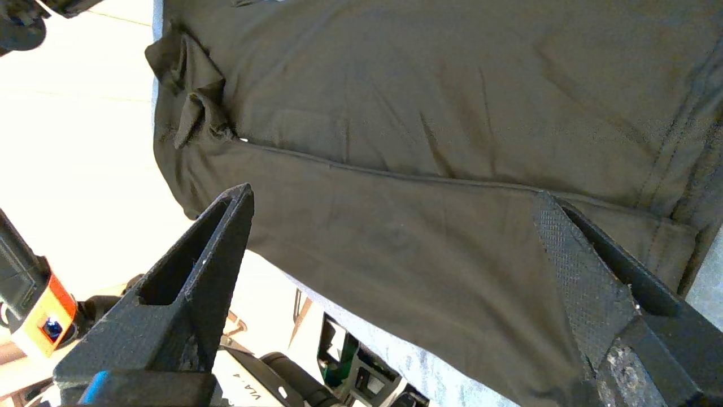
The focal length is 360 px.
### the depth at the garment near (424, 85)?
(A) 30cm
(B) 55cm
A

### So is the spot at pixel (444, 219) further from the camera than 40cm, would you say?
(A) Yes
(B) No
B

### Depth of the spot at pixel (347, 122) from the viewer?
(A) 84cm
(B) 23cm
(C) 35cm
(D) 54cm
C

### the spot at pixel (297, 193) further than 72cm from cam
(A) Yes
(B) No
B

